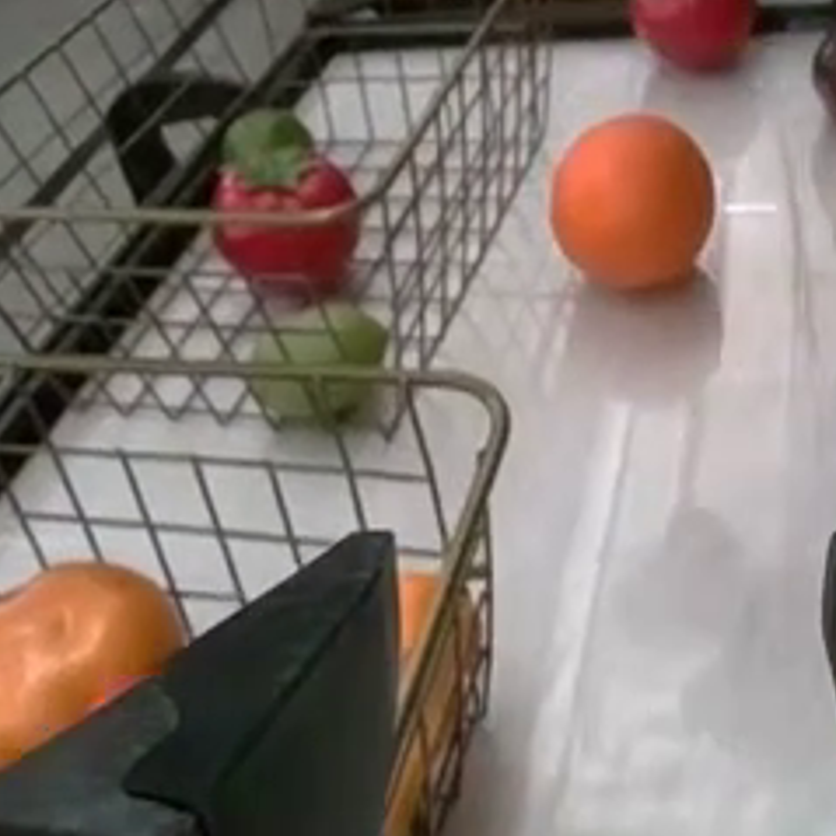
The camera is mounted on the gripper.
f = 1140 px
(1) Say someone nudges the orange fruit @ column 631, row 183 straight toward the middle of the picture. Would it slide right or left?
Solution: Left.
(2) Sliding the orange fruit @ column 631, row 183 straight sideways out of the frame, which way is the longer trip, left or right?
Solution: Left.
